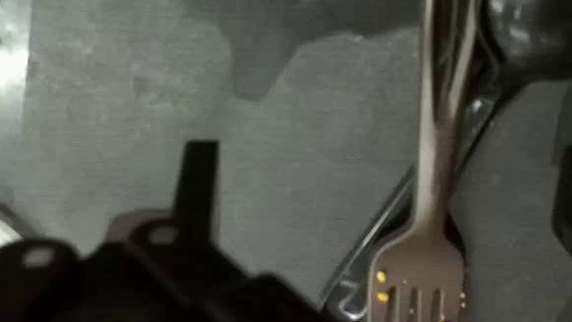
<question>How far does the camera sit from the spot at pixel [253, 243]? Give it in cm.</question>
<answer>Approx. 21.6 cm.</answer>
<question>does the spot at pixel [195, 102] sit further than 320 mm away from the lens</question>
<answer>Nope.</answer>
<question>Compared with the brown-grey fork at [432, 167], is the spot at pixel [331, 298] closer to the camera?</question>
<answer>Nope.</answer>
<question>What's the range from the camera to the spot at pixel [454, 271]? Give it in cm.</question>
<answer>Approx. 19.9 cm.</answer>
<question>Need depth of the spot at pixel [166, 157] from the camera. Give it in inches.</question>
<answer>Approx. 8.1 in.</answer>
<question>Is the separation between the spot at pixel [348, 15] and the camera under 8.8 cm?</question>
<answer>Nope.</answer>
